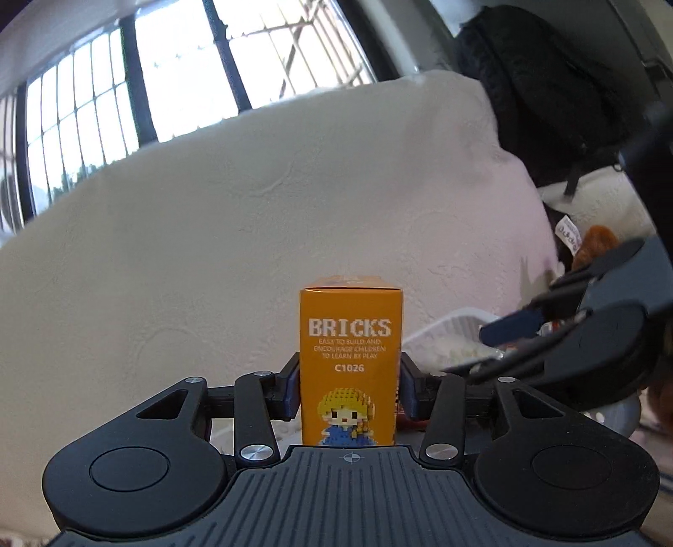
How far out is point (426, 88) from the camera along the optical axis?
452mm

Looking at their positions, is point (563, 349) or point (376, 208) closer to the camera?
point (563, 349)

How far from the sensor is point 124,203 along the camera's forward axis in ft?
1.14

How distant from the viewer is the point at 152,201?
1.162 ft

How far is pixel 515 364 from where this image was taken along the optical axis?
132mm

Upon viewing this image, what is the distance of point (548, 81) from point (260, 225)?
61.1cm

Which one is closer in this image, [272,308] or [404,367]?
[404,367]

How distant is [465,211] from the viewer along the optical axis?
0.43m

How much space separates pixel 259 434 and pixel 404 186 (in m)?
0.40

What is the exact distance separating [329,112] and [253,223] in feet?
0.67

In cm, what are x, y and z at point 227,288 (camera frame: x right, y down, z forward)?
(-14.3, 0.4, 35.5)

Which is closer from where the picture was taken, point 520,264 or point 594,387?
point 594,387

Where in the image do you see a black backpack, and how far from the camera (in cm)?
(547, 92), 44.0 cm

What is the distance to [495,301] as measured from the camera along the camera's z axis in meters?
0.43

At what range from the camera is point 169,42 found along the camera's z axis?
715 millimetres

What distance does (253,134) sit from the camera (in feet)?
1.29

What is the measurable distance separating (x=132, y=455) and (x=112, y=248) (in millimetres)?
399

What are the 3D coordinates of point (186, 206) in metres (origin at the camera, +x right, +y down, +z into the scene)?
(-0.209, -0.101, 0.361)
